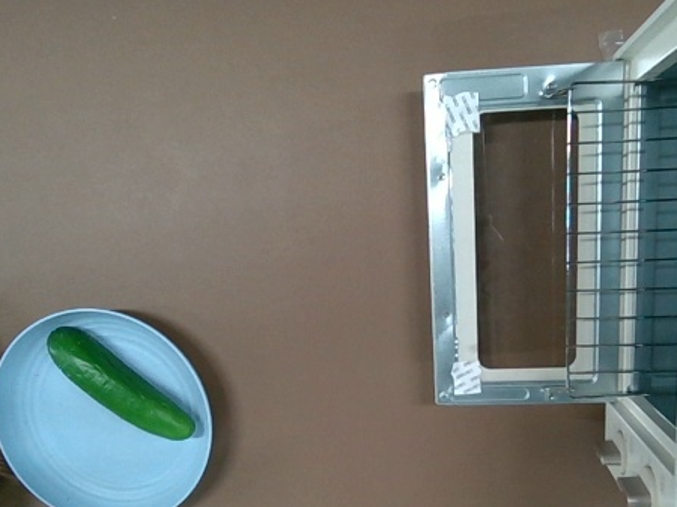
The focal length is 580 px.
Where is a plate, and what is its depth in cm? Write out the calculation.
Pixel: (101, 471)
Opposite edges: (19, 335), (183, 499)
Size in the image = sqrt((183 - 19)**2 + (499 - 335)**2) = 232 px
Actual size ~ 22.7 cm
Depth = focal length * actual size / size in the image = 580 * 22.7 / 232 = 56.8 cm
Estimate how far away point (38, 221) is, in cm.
56.4
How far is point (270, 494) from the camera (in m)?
0.607
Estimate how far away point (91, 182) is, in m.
0.554
